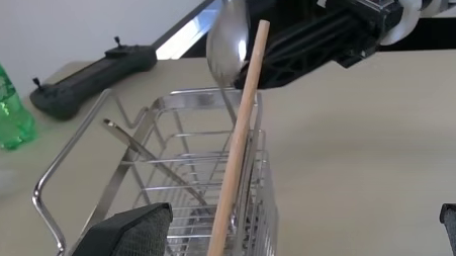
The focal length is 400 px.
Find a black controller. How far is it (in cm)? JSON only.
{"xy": [60, 99], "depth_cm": 57.9}
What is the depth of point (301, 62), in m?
0.20
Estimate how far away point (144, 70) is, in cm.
69.9
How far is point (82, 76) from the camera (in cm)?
63.9
